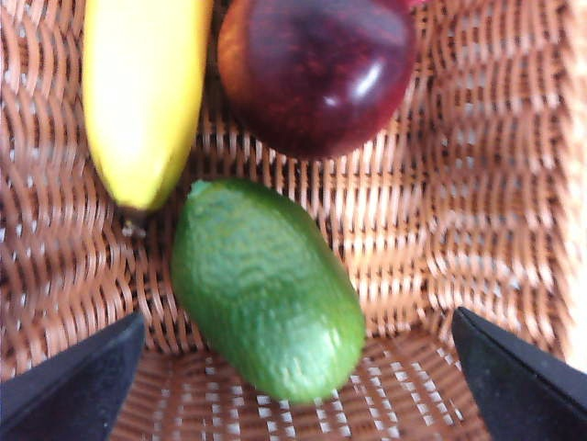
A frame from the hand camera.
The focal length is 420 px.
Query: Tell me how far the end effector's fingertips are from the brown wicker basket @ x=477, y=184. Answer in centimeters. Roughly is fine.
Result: Roughly 9cm.
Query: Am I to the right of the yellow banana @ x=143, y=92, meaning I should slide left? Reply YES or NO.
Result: YES
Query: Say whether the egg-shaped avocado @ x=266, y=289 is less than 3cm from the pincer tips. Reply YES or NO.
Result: YES
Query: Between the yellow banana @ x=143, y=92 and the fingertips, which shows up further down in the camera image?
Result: In the camera image, the fingertips appear further down.
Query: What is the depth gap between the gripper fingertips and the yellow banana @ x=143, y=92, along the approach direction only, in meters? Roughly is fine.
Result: I'd say 0.03m.
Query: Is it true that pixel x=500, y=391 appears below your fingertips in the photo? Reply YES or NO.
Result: YES.
